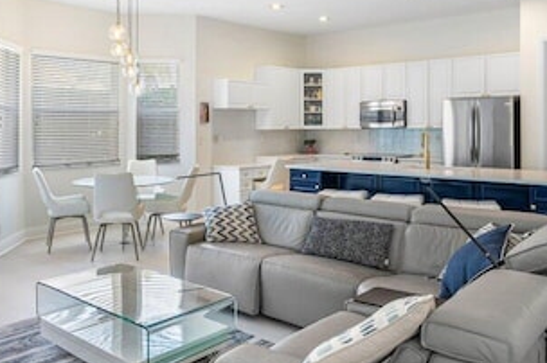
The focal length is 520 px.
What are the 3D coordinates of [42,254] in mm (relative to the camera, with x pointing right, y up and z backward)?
(-2522, -775, -5615)

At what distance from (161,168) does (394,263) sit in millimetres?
4528

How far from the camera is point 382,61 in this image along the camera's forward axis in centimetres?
844

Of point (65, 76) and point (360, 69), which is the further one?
point (360, 69)

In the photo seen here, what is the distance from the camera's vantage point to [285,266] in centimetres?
364

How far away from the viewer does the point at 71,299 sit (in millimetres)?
3358

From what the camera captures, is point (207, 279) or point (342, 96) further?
point (342, 96)

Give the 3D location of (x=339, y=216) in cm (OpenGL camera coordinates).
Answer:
(48, -25, -407)

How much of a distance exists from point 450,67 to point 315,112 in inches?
92.7

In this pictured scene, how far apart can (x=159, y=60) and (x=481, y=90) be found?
4450mm

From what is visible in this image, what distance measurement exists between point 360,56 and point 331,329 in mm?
6938

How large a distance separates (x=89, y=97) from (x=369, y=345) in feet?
19.9

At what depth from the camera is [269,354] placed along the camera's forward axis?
2.00 meters

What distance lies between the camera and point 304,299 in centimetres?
353

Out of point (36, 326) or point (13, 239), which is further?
point (13, 239)

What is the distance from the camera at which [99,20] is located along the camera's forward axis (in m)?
6.86

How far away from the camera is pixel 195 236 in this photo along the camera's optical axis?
4.24m

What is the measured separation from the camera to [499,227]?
3.05 metres

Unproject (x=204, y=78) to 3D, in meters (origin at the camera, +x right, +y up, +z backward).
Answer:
(-1.02, 1.52, -7.41)

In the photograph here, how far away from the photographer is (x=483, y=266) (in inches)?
106

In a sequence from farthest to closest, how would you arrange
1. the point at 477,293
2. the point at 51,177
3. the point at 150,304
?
the point at 51,177
the point at 150,304
the point at 477,293

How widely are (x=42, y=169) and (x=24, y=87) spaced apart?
106 cm

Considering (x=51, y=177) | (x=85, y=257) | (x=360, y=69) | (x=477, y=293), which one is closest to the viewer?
(x=477, y=293)
